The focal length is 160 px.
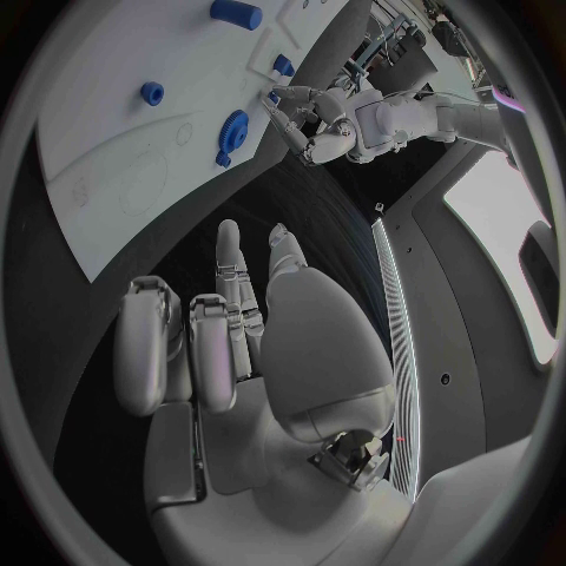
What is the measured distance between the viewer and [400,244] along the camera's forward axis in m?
1.769

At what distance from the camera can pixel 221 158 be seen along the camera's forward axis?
223mm

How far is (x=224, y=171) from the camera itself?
0.924 feet

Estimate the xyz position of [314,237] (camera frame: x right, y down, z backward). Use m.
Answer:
(0.249, -0.250, -1.074)

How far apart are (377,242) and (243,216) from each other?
2310mm

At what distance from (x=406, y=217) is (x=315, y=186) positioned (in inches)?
59.56

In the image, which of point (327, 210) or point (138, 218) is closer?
point (138, 218)

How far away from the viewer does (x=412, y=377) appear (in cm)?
101.2

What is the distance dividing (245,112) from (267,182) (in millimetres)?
836

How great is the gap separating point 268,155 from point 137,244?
43.7 cm

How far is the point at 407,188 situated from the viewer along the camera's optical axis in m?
1.854

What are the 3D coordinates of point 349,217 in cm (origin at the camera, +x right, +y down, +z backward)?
(88.1, -64.4, -179.6)

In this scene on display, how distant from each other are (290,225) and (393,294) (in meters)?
1.537

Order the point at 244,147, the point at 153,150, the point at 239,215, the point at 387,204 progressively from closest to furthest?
the point at 153,150, the point at 244,147, the point at 239,215, the point at 387,204

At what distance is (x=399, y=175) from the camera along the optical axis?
178.9cm

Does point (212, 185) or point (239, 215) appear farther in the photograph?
point (239, 215)

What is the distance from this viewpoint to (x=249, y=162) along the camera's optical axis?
372mm

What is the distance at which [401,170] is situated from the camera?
1726 millimetres

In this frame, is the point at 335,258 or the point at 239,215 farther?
the point at 335,258

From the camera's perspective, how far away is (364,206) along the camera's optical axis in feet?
7.648

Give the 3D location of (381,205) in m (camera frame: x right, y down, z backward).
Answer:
(1.721, -1.026, -2.218)

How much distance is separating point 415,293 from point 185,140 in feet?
6.613

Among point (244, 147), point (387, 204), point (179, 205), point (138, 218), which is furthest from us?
point (387, 204)
